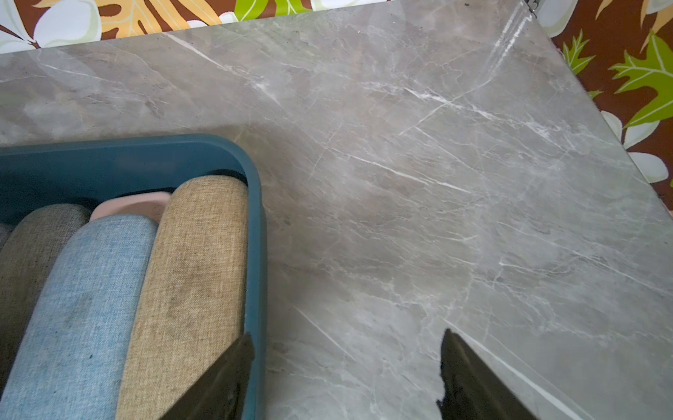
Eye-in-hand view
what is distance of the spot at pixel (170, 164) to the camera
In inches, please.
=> 8.1 in
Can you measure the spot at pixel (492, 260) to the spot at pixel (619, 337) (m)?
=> 0.105 m
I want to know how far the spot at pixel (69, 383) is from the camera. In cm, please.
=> 13.6 cm
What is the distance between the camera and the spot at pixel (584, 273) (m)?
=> 0.216 m
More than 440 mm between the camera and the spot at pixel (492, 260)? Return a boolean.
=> False
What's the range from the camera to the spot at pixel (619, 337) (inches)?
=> 7.8 in
